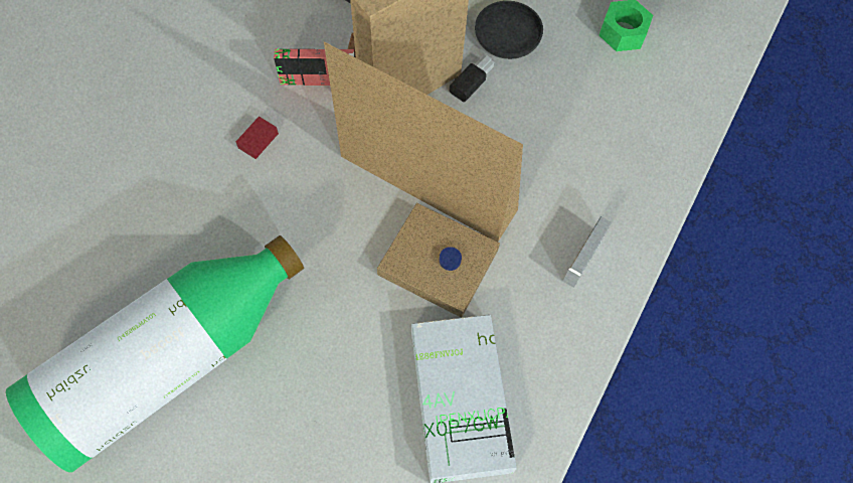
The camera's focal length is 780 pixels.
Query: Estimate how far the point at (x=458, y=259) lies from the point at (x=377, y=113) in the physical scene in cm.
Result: 12.3 centimeters
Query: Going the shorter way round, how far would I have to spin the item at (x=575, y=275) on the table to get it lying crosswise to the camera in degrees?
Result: 58 degrees
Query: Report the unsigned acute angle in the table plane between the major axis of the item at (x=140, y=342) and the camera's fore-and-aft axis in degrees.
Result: 47 degrees
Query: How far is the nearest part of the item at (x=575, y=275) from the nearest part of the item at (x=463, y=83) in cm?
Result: 15.4 centimeters
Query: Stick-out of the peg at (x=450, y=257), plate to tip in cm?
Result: 0.6 centimeters
